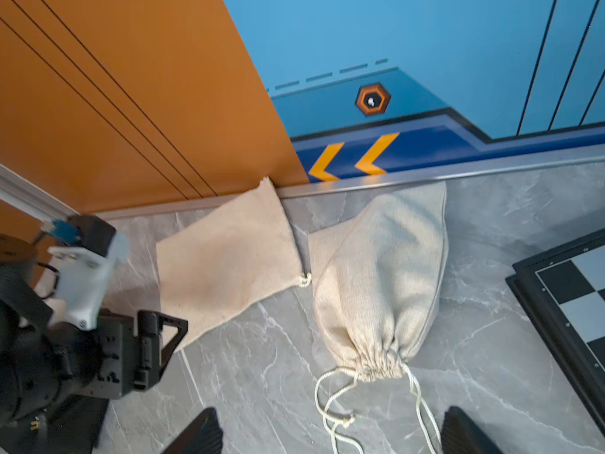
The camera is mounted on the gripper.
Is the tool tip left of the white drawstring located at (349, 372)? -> yes
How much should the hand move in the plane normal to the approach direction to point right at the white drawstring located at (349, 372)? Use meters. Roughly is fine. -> right 0.02, down 0.14
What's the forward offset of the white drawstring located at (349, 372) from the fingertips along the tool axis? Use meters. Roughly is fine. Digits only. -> 0.15
